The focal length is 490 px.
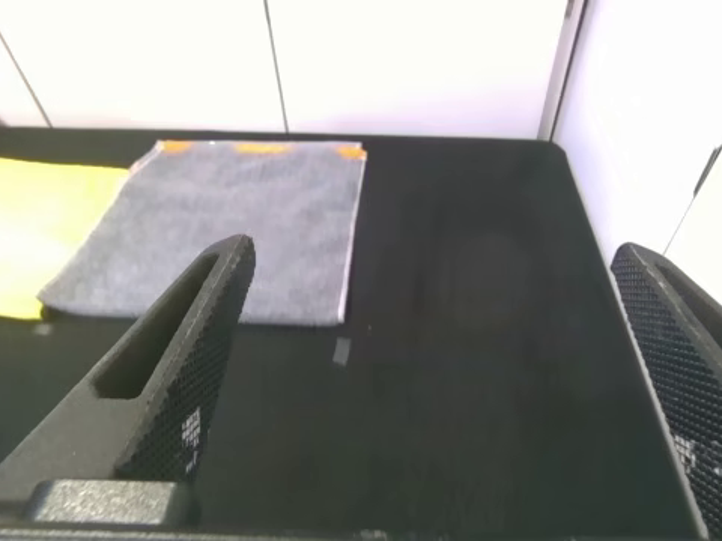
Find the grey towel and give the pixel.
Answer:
(223, 233)

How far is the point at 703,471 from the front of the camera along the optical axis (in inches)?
3.30

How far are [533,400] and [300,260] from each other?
0.294m

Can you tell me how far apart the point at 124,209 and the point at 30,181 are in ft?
0.552

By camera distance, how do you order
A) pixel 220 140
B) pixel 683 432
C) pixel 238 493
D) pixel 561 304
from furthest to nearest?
pixel 220 140
pixel 561 304
pixel 238 493
pixel 683 432

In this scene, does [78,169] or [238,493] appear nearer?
[238,493]

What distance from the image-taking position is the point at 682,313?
9.2 centimetres

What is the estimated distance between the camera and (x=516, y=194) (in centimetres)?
65.8

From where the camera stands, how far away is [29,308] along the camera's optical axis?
542 mm

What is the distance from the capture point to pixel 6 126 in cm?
83.8

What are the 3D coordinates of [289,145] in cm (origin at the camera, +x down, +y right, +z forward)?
(-19.1, -10.7, 75.3)

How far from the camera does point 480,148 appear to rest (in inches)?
29.22

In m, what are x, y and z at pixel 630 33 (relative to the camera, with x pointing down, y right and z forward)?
(-0.258, 0.294, 0.511)

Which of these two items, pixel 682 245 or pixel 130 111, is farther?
pixel 130 111

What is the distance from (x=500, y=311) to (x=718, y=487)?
0.441m

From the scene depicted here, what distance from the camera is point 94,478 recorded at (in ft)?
0.217

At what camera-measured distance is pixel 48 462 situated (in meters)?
0.069

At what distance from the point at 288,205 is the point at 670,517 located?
521 millimetres
